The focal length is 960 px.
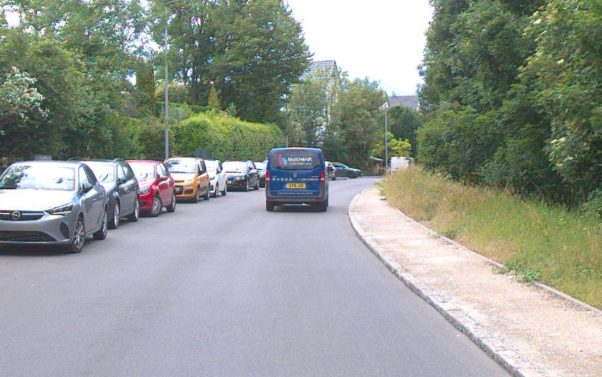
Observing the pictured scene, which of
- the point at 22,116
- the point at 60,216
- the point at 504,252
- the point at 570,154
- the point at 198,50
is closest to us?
the point at 504,252

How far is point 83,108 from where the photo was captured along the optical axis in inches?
1183

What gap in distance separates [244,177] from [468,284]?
34068mm

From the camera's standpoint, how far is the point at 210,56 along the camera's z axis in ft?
248

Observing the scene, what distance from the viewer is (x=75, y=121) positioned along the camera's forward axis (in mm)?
30197

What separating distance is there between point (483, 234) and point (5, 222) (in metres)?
7.75

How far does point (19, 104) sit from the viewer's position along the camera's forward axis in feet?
78.2

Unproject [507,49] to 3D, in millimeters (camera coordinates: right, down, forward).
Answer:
(4865, -3113, 22483)

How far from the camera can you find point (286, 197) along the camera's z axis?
2818cm

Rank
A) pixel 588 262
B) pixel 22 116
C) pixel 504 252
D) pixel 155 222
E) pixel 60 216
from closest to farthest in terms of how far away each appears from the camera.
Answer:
pixel 588 262, pixel 504 252, pixel 60 216, pixel 155 222, pixel 22 116

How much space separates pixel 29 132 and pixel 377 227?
479 inches

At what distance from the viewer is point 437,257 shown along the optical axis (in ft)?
48.4

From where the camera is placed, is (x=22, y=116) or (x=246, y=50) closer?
(x=22, y=116)

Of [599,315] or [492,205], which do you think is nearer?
[599,315]

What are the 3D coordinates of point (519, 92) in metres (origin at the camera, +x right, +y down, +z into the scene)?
(5.09, -2.12, 22.22)

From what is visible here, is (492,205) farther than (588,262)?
Yes

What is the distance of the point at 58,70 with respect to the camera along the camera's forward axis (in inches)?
1148

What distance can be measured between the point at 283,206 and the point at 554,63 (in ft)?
45.6

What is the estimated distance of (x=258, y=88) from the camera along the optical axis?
241ft

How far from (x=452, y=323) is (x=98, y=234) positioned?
1036 centimetres

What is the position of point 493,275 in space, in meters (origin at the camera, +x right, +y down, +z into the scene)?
(2.51, 1.08, 12.55)

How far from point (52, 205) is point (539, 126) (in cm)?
1242

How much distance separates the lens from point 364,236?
62.6 ft
